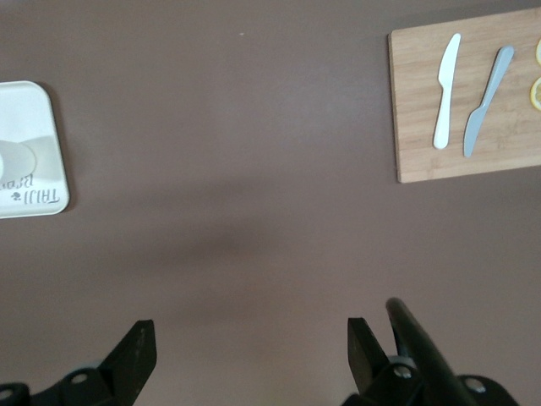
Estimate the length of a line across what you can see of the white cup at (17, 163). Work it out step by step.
Physical size ~ 6.0 cm
Endpoints: (17, 143), (17, 178)
Apparent size = 178 - 143 = 35 px
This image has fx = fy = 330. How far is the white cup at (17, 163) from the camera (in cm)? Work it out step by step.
Distance = focal length * physical size / apparent size = 330 * 6.0 / 35 = 56.6 cm
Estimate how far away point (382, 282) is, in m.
0.588
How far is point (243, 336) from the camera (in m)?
0.611
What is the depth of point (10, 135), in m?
0.543
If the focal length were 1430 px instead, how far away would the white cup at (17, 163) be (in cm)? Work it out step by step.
Distance = focal length * physical size / apparent size = 1430 * 6.0 / 35 = 245.1 cm
